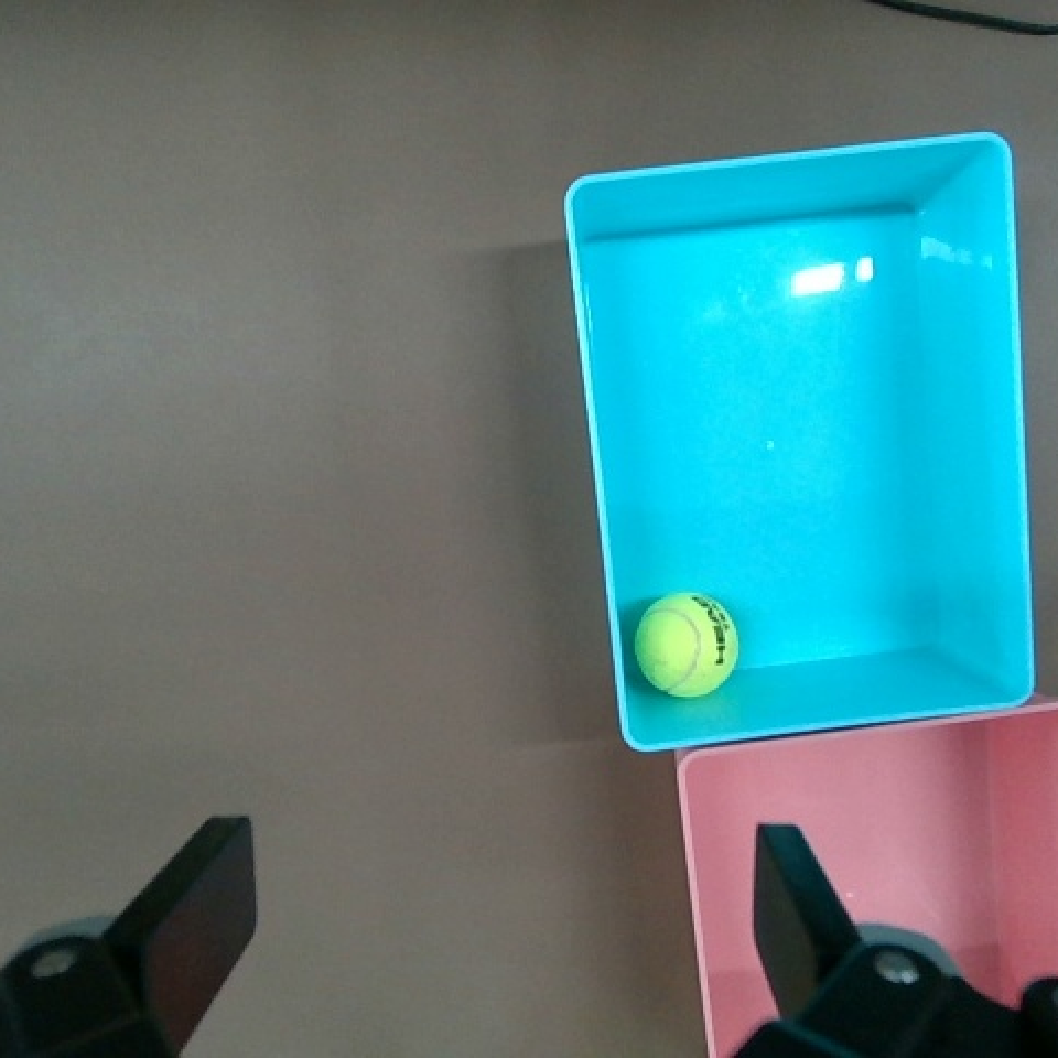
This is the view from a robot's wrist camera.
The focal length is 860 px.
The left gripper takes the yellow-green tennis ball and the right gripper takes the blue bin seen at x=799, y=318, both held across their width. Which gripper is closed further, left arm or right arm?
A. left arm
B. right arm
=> A.
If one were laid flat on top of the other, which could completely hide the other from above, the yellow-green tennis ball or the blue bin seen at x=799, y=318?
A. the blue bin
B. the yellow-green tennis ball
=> A.
